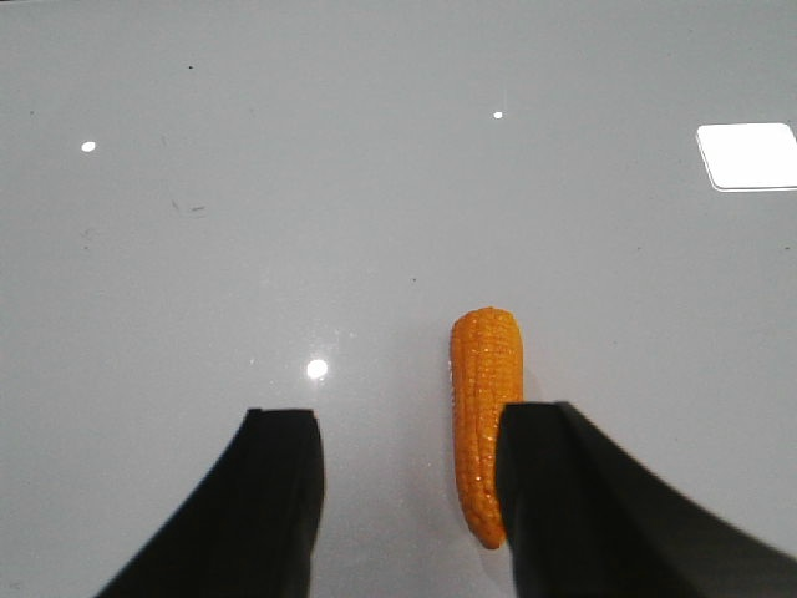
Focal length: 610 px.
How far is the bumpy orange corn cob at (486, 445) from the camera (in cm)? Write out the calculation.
Real span ≈ 13.2 cm
Edge pixels: (486, 308), (486, 547)
Span in pixels = 547 − 308 = 239 px
Distance from the camera = focal length × real span ÷ span in pixels = 610 × 13.2 ÷ 239 = 33.7 cm
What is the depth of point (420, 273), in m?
0.447
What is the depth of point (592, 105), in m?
0.542
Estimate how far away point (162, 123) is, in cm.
58.9
